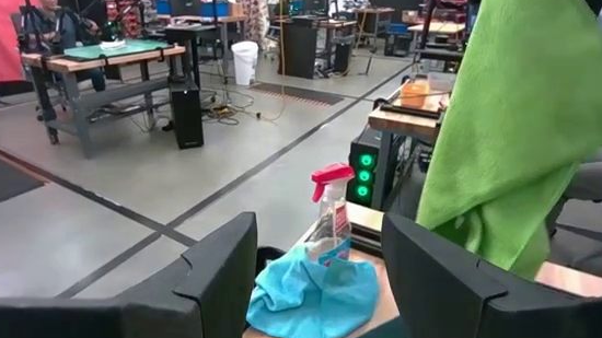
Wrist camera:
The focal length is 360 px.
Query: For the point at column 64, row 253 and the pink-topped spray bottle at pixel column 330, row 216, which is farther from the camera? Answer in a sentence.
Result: The point at column 64, row 253 is the more distant one.
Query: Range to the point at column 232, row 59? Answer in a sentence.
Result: I'd estimate 18.3ft.
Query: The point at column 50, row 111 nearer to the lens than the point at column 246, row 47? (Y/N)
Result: Y
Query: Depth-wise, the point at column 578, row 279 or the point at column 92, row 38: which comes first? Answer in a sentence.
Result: The point at column 578, row 279 is the nearer one.
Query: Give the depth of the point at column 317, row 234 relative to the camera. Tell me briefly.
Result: Approximately 2.2ft.
